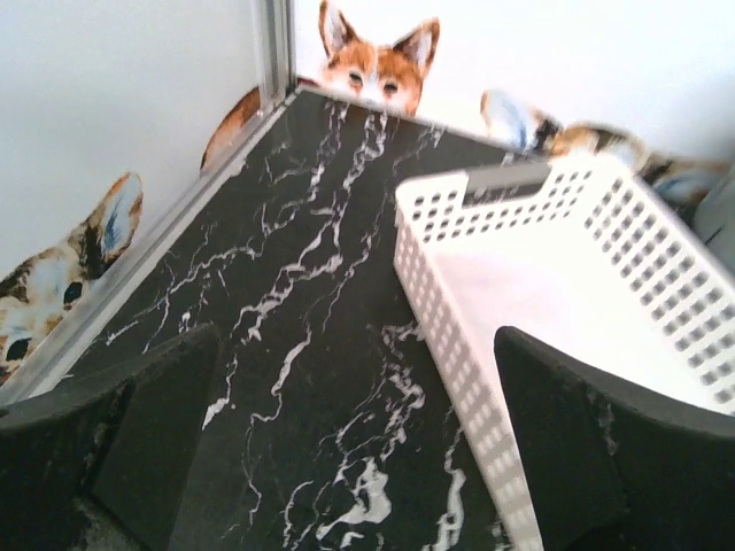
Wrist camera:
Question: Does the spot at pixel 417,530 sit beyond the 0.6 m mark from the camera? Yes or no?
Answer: No.

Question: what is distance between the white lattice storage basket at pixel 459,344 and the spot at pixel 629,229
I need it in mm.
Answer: 208 mm.

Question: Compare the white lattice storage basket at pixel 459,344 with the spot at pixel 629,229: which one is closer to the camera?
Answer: The white lattice storage basket at pixel 459,344.

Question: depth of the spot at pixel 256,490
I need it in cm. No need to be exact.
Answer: 29 cm.

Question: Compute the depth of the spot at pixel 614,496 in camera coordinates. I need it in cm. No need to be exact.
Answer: 8 cm.

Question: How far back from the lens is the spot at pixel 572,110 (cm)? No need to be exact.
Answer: 51 cm.

